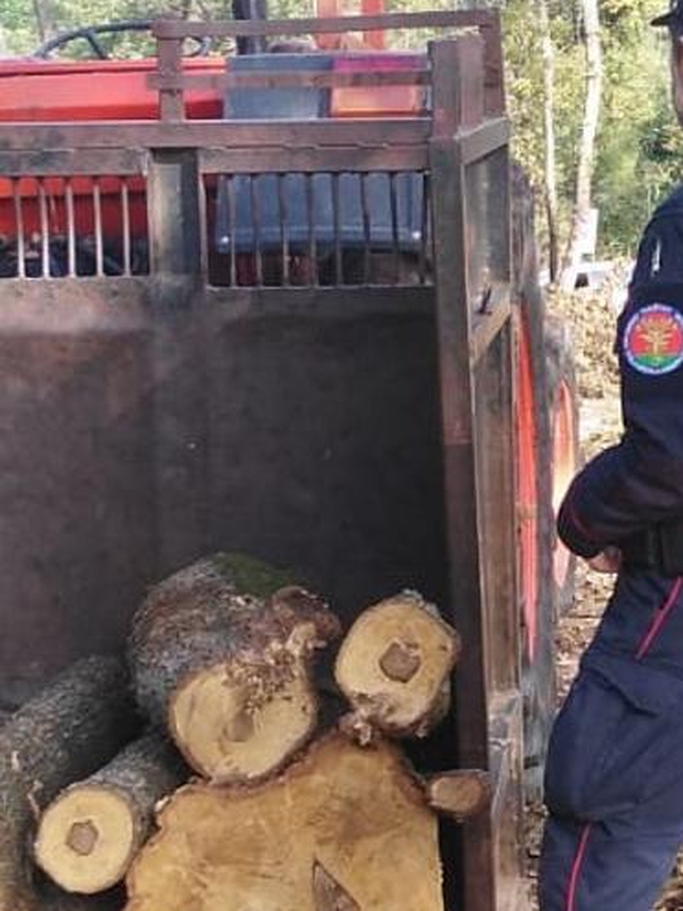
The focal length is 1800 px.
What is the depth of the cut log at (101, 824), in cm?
332.8
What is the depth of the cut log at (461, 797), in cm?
348.6
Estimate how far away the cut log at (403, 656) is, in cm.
339.8
